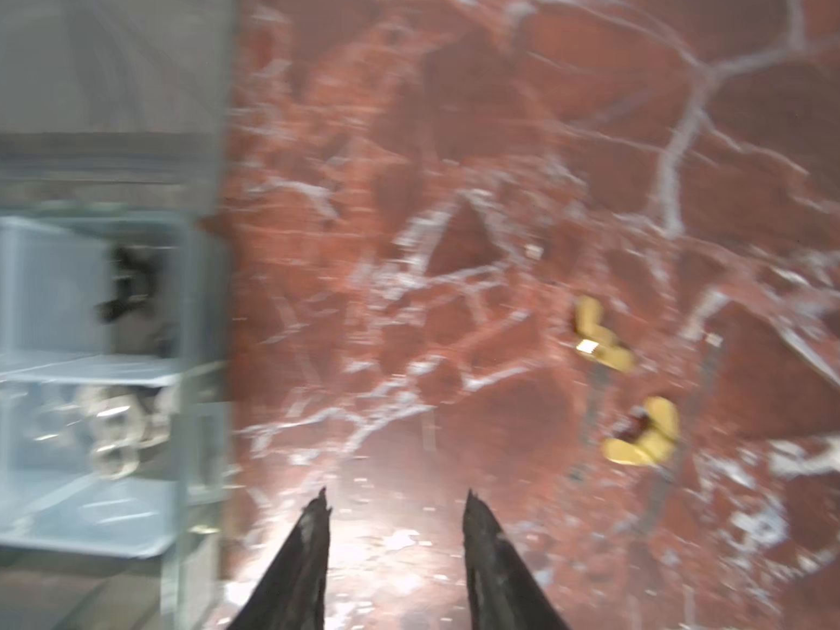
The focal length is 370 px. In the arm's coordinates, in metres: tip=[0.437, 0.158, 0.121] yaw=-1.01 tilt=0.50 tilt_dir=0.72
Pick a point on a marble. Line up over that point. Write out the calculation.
Marble: at (497, 148)
Going straight down, the gripper lands at: (404, 411)
Error right in the picture ≈ 0.051 m
Error up in the picture ≈ 0.133 m
Picture right, in the arm's axes = (cos(yaw), sin(yaw)) = (cos(-1.01), sin(-1.01)) = (0.532, -0.847)
Picture up, in the arm's axes = (-sin(yaw), cos(yaw)) = (0.847, 0.532)
Move = error right * picture right + error up * picture up = 0.051 * (0.532, -0.847) + 0.133 * (0.847, 0.532) = (0.140, 0.028) m
New position = tip + move = (0.437, 0.158) + (0.140, 0.028) = (0.577, 0.186) m
Distance to move = sqrt(0.140^2 + 0.028^2) = 0.143 m
Already lined up (within 0.02 m)? 0.143 >= 0.02, so no
